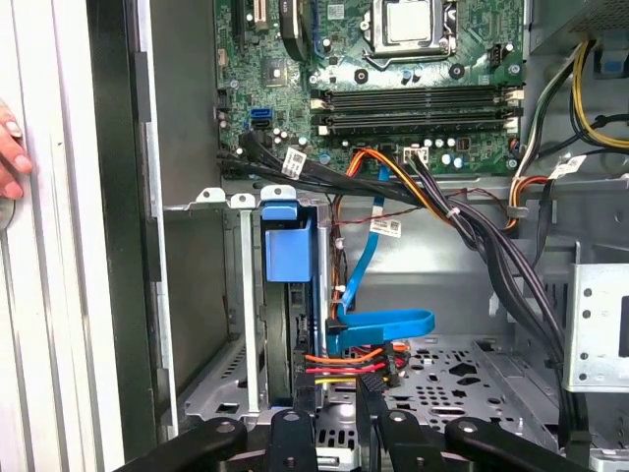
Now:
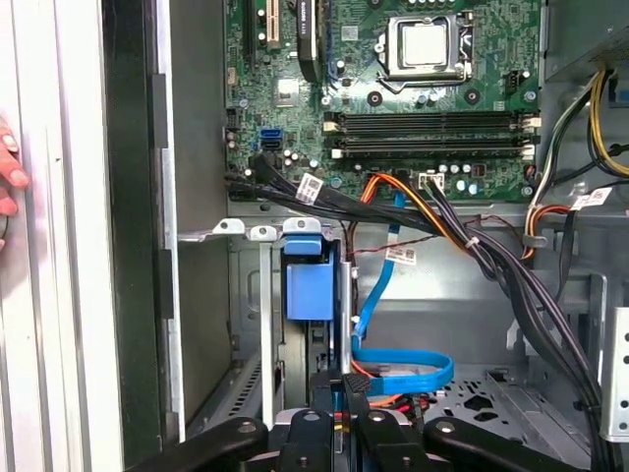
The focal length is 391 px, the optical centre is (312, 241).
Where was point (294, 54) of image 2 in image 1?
[279, 34]
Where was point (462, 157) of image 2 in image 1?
[447, 132]
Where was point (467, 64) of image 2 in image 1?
[451, 39]
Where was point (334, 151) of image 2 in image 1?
[321, 128]
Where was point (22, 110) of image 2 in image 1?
[23, 96]
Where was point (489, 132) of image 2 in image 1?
[474, 106]
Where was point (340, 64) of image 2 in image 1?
[326, 42]
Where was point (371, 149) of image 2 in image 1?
[356, 125]
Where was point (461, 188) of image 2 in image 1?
[446, 162]
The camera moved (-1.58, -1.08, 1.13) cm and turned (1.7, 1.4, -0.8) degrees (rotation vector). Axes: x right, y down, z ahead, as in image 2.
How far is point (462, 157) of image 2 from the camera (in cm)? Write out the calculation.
In image 1: (447, 132)
Lens distortion: small
Corrected for the turn = (447, 132) rotated by (-1.7, -1.4, 0.8) degrees = (437, 147)
Parallax in x = 437 - 462 = -25 px
Pixels from centre = 437 - 312 = 125 px
Depth = (focal length * move right - pixels from centre * move ahead) / parallax = (391 * (-1.58) - 125 * 1.13) / (-25) = (-617.78 - 141.25) / (-25) = -759.03 / (-25) = 30.4 cm
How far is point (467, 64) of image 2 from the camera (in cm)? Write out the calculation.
In image 1: (451, 39)
Lens distortion: small
Corrected for the turn = (451, 39) rotated by (-1.7, -1.4, 0.8) degrees = (441, 57)
Parallax in x = 441 - 467 = -26 px
Pixels from centre = 441 - 312 = 129 px
Depth = (focal length * move right - pixels from centre * move ahead) / parallax = (391 * (-1.58) - 129 * 1.13) / (-26) = (-617.78 - 145.77) / (-26) = -763.55 / (-26) = 29.4 cm
